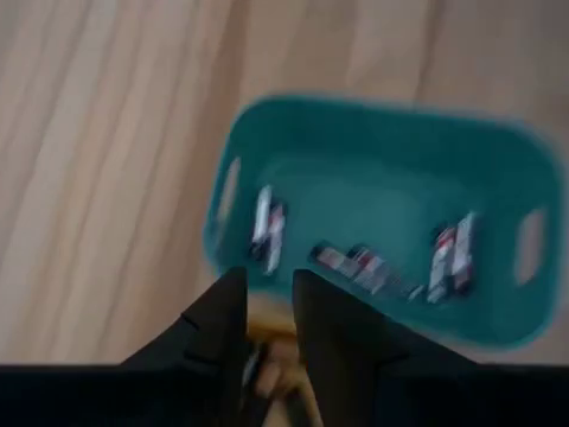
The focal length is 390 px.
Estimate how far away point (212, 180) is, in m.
0.256
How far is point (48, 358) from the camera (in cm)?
24.8
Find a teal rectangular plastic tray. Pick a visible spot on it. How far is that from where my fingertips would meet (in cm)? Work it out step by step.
Where the fingertips would meet: at (268, 284), depth ≈ 11.0 cm
Teal rectangular plastic tray: at (390, 225), depth ≈ 22.9 cm
Forward = object depth − fingertip depth = 22.9 − 11.0 = 11.9 cm
Right of the fingertips ≈ 8.4 cm
Down from the fingertips ≈ -1.4 cm
Straight-line distance = √(forward² + right² + down²) = √(11.9² + 8.4² + (-1.4)²) = 14.6 cm
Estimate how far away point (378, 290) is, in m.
0.221
